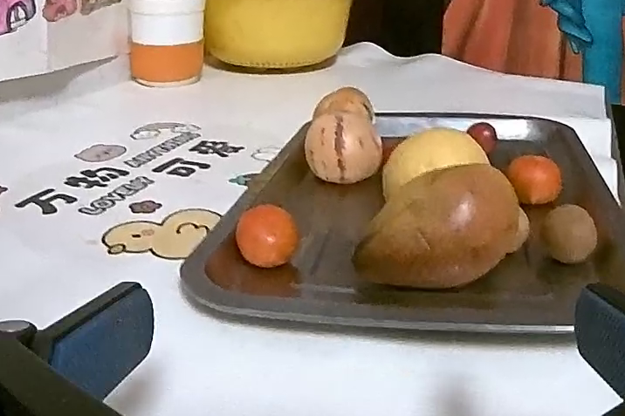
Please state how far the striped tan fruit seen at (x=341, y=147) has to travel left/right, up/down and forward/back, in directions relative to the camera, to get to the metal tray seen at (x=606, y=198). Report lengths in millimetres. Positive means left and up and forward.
(-149, -27, -58)
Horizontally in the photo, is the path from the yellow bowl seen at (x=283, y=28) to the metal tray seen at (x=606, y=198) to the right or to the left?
right
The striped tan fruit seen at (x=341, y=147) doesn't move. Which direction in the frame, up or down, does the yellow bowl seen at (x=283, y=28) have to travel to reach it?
down
